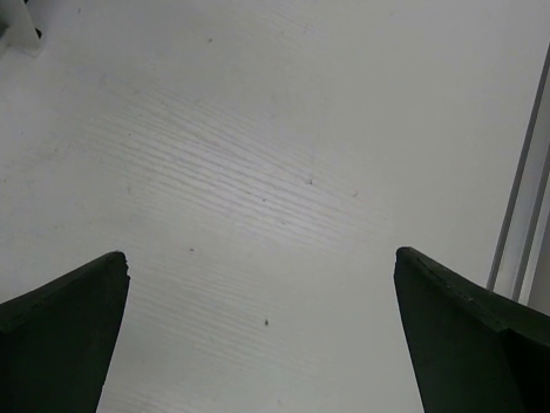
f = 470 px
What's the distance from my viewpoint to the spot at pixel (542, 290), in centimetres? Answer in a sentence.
Measured from the camera, the spot at pixel (542, 290) is 42.8 cm away.

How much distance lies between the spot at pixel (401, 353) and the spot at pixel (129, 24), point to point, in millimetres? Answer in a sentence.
Taking depth into account, the spot at pixel (401, 353) and the spot at pixel (129, 24) are 311 mm apart.

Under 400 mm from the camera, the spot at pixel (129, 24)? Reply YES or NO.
YES

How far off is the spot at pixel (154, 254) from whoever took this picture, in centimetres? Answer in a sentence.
The spot at pixel (154, 254) appears at a camera distance of 30.5 cm.

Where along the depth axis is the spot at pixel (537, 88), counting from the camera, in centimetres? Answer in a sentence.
Relative to the camera, the spot at pixel (537, 88) sits at a depth of 43.1 cm.

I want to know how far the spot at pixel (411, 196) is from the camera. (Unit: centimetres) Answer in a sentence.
From where the picture was taken, the spot at pixel (411, 196) is about 37.0 cm away.

